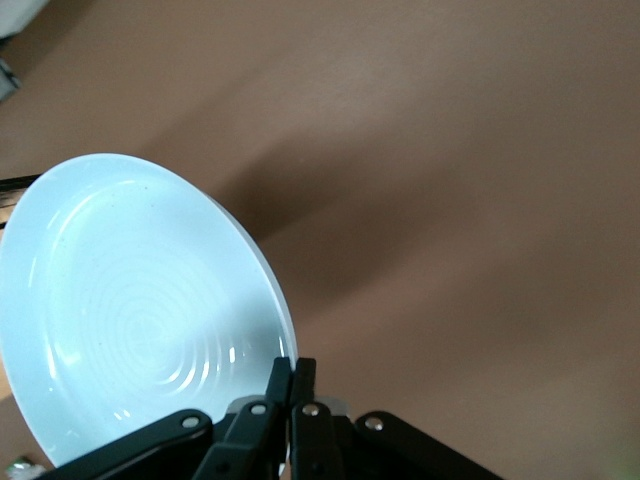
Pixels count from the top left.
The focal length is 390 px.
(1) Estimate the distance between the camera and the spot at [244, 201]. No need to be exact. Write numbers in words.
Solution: four hundred seventy-seven millimetres
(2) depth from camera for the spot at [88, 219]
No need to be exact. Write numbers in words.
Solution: one hundred ninety-four millimetres
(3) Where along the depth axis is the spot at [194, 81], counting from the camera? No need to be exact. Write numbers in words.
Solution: four hundred forty-two millimetres
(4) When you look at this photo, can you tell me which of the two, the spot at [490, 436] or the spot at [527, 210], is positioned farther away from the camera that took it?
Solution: the spot at [490, 436]
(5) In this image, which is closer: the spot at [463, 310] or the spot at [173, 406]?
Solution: the spot at [173, 406]
